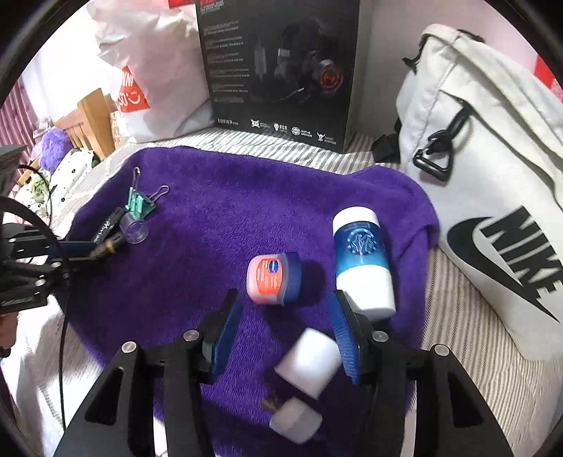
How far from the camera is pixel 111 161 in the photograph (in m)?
0.29

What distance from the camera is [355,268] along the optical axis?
0.12 meters

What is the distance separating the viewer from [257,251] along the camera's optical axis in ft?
0.55

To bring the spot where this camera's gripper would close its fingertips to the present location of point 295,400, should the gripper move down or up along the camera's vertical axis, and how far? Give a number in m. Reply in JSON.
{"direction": "down", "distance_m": 0.050}

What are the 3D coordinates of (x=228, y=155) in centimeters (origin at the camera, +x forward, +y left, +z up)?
(19.5, 5.6, 8.2)

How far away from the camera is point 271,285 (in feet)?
0.43

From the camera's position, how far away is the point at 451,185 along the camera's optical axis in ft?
0.41

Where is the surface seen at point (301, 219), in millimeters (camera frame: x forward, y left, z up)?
(183, -13, 17)

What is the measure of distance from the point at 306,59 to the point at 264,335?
0.26 meters

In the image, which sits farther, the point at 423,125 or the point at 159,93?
the point at 159,93

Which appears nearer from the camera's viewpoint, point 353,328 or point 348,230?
point 353,328

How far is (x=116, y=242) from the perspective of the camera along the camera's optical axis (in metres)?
0.16

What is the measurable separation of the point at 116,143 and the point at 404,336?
0.95m

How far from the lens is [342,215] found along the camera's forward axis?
0.15 meters

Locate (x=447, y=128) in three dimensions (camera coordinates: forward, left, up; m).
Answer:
(0.109, -0.116, 0.080)

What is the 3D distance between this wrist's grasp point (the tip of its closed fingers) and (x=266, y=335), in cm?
2.9

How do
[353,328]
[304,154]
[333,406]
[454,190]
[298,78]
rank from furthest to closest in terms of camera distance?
1. [304,154]
2. [298,78]
3. [454,190]
4. [333,406]
5. [353,328]

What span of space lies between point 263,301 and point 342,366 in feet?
0.22

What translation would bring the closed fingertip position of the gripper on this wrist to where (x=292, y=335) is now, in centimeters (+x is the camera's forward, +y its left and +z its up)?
(0.1, -0.3, -2.5)

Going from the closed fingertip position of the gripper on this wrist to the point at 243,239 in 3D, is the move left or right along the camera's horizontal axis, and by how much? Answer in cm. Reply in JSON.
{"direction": "left", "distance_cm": 3.6}

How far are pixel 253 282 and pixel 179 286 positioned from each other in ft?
0.21

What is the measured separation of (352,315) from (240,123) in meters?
0.30

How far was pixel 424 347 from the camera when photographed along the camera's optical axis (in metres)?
0.12

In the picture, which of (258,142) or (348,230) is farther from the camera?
(258,142)

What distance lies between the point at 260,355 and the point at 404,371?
93 millimetres

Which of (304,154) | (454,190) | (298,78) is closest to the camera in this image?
(454,190)

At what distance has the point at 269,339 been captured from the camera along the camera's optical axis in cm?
12.9
